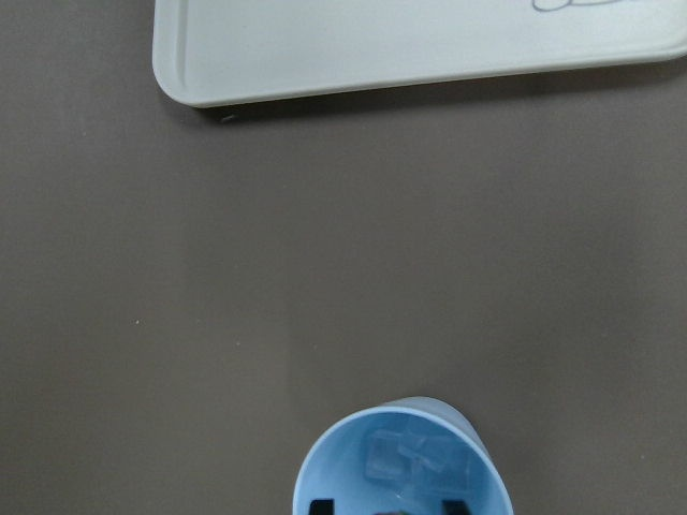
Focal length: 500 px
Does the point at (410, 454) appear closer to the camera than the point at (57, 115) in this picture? Yep
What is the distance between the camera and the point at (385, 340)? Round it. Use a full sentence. From the viewpoint of this photo, the point at (385, 340) is 26 cm away.
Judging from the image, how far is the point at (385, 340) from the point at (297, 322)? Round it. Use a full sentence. The actual distance between the point at (385, 340) and the point at (297, 322) is close to 5 cm.
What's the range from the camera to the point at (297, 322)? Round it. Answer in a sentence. The distance between the camera and the point at (297, 322) comes out to 27 cm.
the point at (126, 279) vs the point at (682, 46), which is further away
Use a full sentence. Between the point at (682, 46) and the point at (126, 279), the one that lies farther from the camera is the point at (126, 279).
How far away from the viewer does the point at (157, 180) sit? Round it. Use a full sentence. The distance between the lens and the point at (157, 180) is 30 cm.
